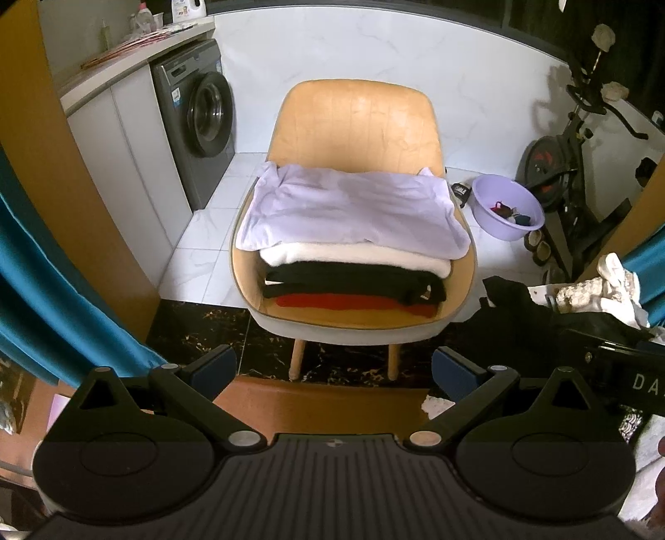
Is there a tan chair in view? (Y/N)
Y

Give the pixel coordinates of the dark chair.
Dark chair not found

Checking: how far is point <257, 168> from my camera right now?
Approx. 1.788 m

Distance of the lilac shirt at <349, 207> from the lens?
Approx. 0.606 m

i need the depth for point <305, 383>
Approx. 1.030 m

